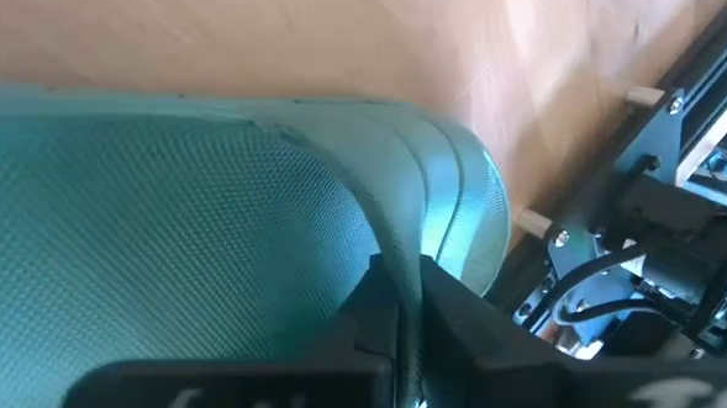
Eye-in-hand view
Q: Estimate depth: the point at (104, 234).
A: approximately 93 millimeters
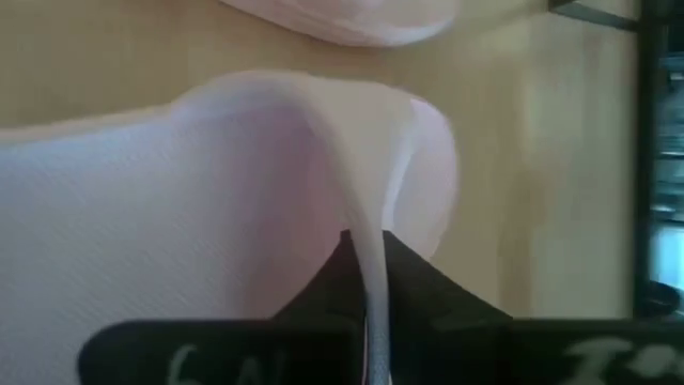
Q: Estimate depth: the point at (232, 43).
A: approximately 124 millimeters
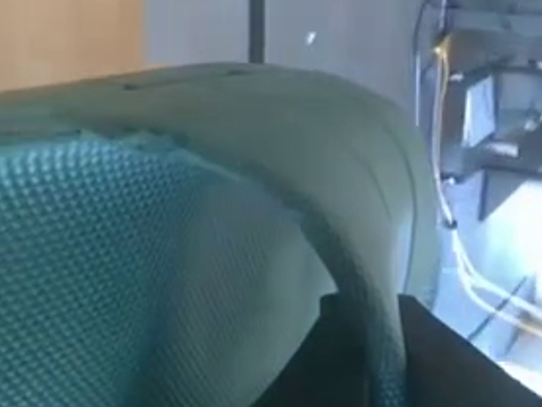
Q: Estimate depth: the point at (81, 380).
A: approximately 115 millimeters
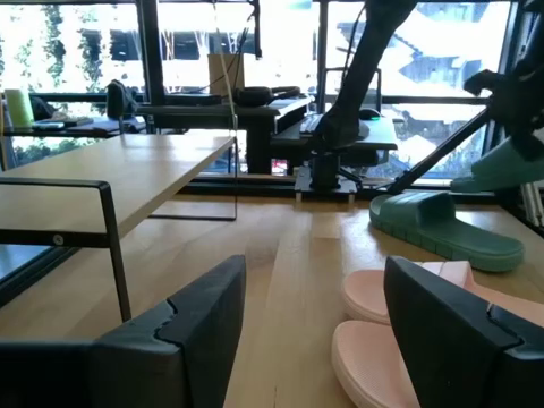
Q: Estimate depth: the point at (26, 93).
A: approximately 2134 millimeters
